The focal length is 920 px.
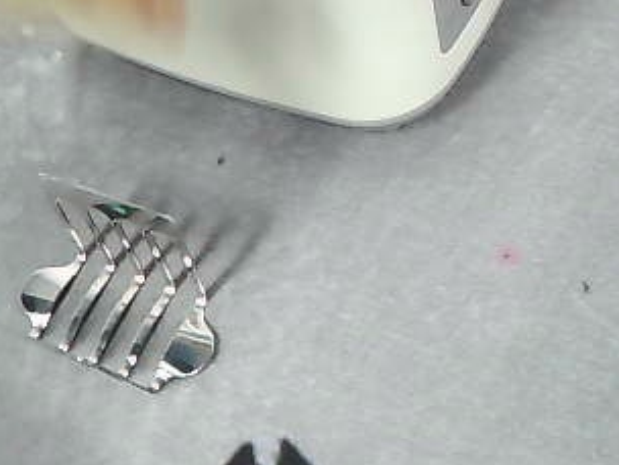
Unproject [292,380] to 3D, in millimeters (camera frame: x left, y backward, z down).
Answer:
(8, -422, 69)

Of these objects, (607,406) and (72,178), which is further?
(72,178)

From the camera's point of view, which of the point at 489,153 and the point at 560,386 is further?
the point at 489,153

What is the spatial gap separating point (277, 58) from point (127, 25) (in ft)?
0.316

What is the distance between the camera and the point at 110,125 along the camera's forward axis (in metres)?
0.520

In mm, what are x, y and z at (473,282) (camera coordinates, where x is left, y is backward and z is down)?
(-75, -425, 23)

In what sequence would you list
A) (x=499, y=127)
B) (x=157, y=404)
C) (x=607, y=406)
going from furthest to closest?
(x=499, y=127) > (x=157, y=404) > (x=607, y=406)

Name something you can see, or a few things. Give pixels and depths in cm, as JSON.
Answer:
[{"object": "table", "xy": [617, 315], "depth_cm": 40.2}]

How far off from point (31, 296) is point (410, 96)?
0.220 meters

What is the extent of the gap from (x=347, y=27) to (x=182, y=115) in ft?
0.483

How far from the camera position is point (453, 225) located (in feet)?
1.448

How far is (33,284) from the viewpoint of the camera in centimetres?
48.1

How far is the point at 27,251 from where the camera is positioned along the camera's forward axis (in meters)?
0.491

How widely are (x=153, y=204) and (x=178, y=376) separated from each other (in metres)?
0.101

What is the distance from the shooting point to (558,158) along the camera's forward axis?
1.461ft

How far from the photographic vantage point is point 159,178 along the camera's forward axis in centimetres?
49.5

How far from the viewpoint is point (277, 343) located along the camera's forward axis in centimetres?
43.2

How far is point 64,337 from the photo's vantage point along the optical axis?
460 millimetres
